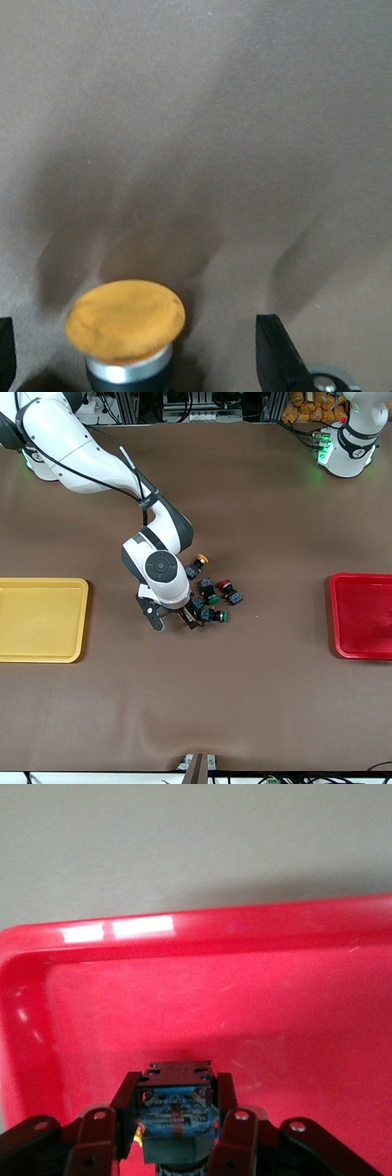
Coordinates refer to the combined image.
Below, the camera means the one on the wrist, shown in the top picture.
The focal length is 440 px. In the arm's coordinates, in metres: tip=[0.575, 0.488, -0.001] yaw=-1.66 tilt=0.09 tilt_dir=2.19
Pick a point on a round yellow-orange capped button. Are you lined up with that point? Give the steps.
Round yellow-orange capped button: pixel (125, 324)
Spot straight below the gripper: (135, 326)
Error right in the image ≈ 0.001 m
Error up in the image ≈ 0.016 m
Image right, in the arm's axes = (cos(yaw), sin(yaw)) = (cos(-1.66), sin(-1.66)) = (-0.089, -0.996)
Image up, in the arm's axes = (-sin(yaw), cos(yaw)) = (0.996, -0.089)
Move = error right × image right + error up × image up = 0.001 × (-0.089, -0.996) + 0.016 × (0.996, -0.089) = (0.016, -0.002) m
New position = tip + move = (0.575, 0.488) + (0.016, -0.002) = (0.591, 0.486) m
Length of the move = √(0.016² + (-0.002)²) = 0.016 m
Lined up (within 0.02 m)? 0.016 < 0.02, so yes
